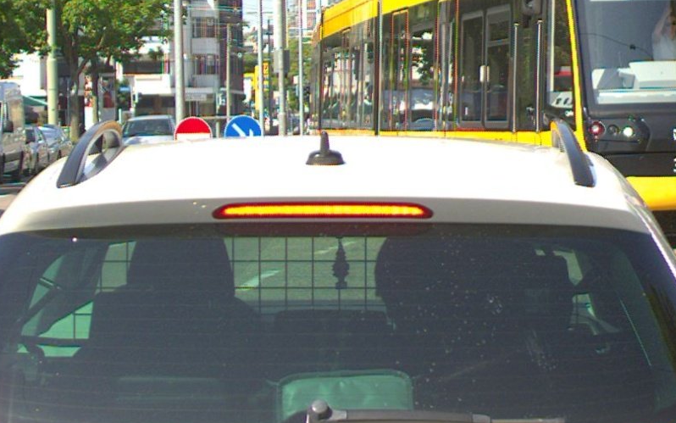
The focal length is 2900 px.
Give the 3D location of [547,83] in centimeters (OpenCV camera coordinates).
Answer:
(220, -133, 3038)

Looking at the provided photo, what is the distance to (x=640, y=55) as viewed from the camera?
30.6 m

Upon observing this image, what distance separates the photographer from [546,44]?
3025 centimetres

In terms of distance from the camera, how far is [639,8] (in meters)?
30.8

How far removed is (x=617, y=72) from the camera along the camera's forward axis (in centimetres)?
2945

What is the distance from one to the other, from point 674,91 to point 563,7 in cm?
151

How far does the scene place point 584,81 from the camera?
30.4 m

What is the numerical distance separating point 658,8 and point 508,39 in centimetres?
260

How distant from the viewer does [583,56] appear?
29625mm

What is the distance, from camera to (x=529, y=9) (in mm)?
29977

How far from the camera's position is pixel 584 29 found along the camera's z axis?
97.5 feet

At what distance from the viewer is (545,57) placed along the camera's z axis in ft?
99.7

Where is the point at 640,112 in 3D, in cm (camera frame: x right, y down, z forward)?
(308, -100, 2944)

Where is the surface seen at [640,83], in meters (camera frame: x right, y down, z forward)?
(3.10, -1.30, 29.63)
